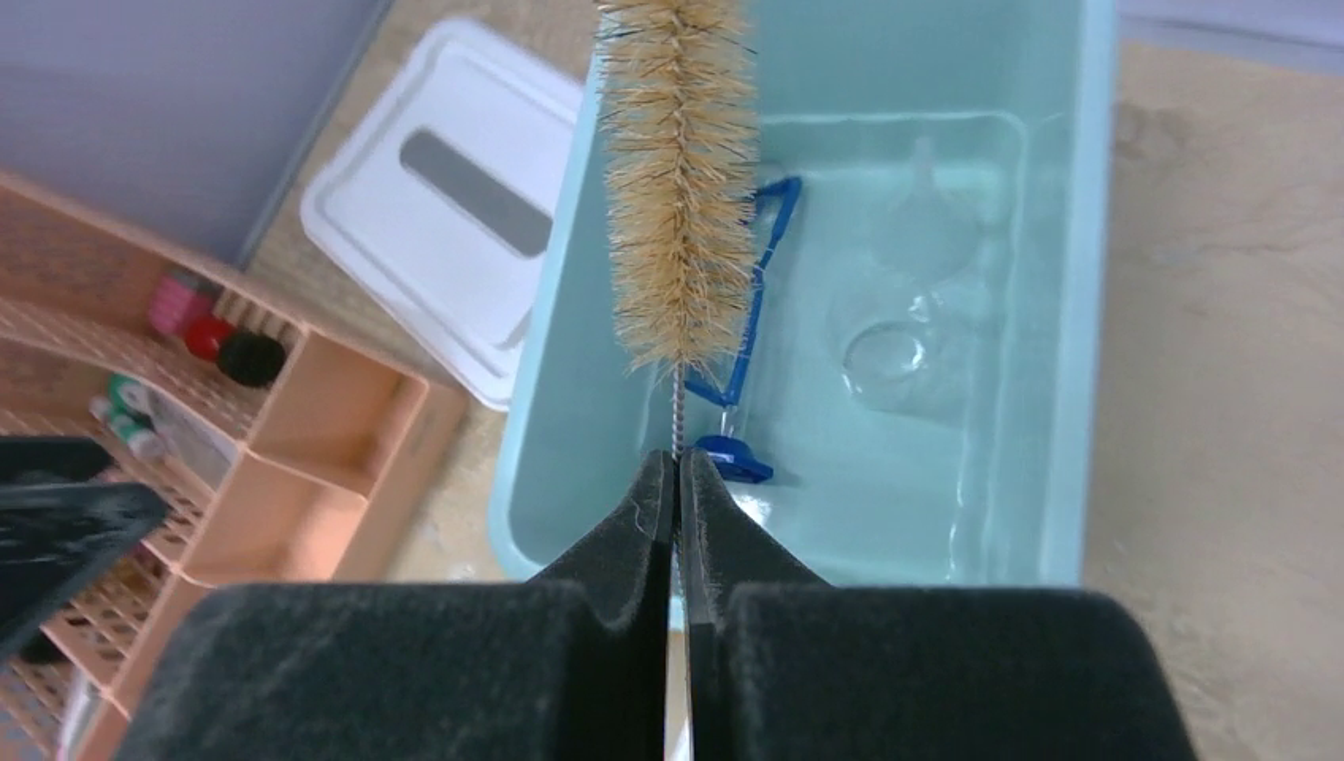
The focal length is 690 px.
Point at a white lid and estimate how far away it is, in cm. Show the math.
Pixel: (431, 197)
Endpoints: (393, 314), (573, 83)
Size in pixels = sqrt((573 - 393)^2 + (314 - 83)^2) = 293 px
True size ≈ 20.9 cm
Depth = focal length * true size / size in pixels = 690 * 20.9 / 293 = 49.2 cm
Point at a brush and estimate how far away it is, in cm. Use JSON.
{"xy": [679, 118], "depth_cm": 11.1}
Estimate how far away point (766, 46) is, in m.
0.34
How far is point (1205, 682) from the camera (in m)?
0.31
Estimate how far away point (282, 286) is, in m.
0.55
